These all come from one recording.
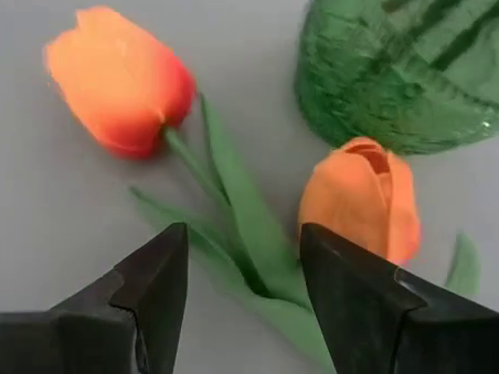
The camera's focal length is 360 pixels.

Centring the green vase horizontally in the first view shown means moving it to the left.
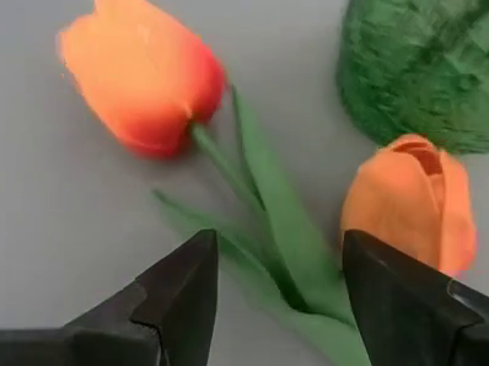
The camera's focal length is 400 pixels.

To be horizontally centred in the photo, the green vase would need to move left.
